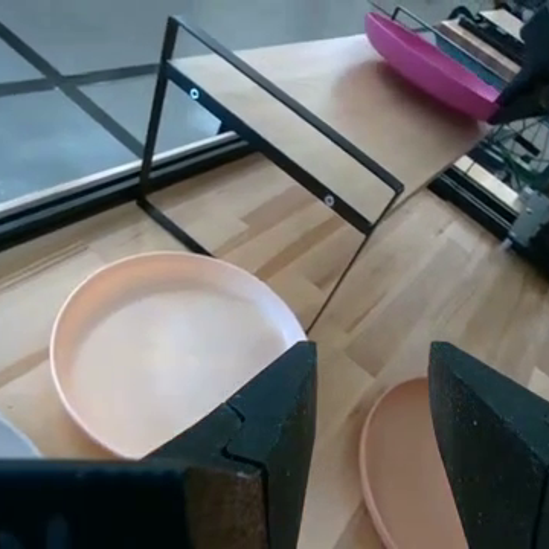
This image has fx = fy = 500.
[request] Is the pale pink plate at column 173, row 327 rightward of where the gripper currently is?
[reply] no
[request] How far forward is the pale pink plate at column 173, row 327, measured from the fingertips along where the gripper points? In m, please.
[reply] It's 0.254 m.
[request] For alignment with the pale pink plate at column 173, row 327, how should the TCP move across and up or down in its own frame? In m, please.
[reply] It's 0.138 m to the left and 0.112 m down in the gripper's frame.
